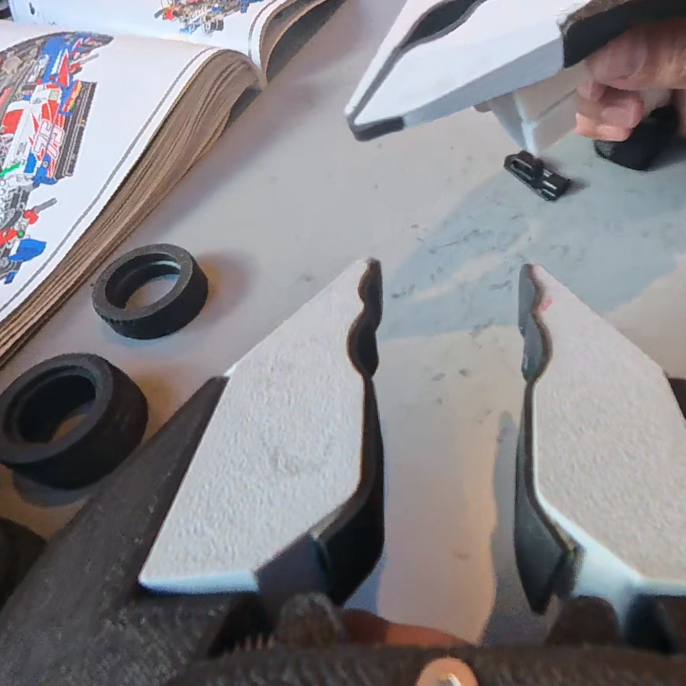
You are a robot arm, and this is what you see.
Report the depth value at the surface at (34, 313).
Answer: 0.261 meters.
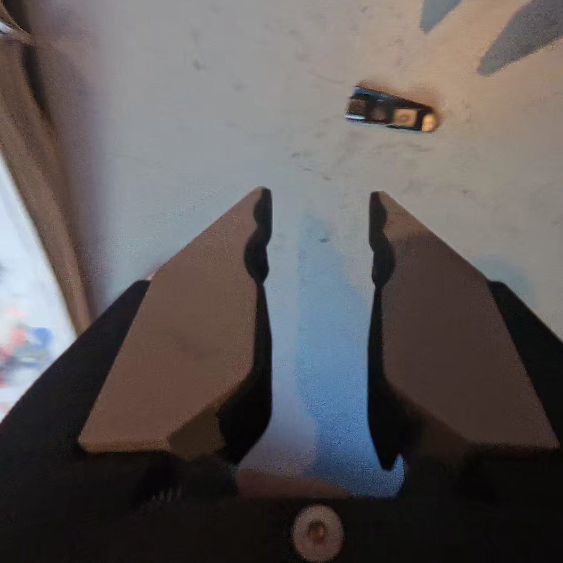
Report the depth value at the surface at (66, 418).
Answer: 0.073 meters.
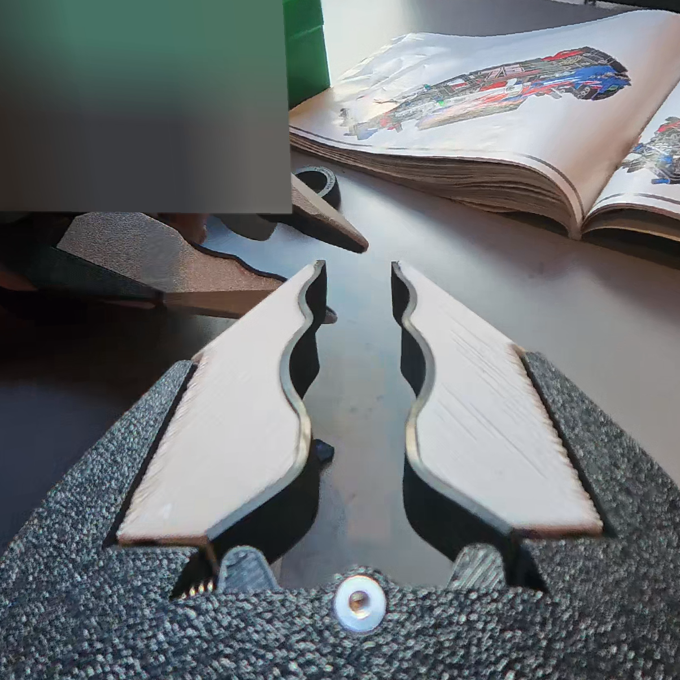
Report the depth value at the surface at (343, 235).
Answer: 0.181 meters.
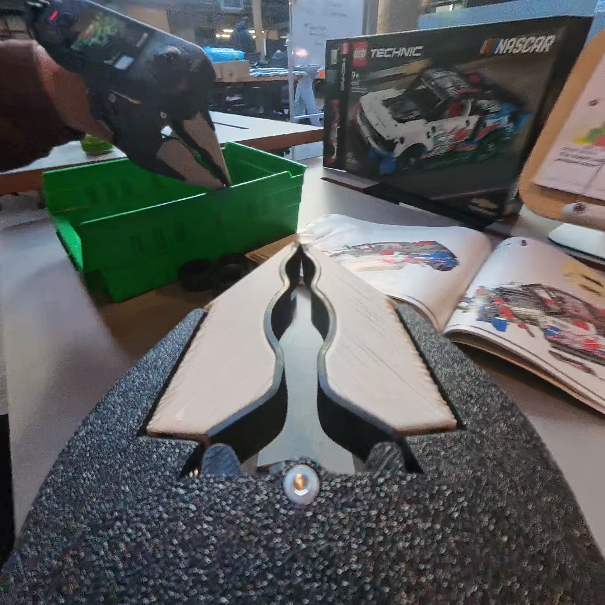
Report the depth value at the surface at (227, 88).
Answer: 3.111 meters.
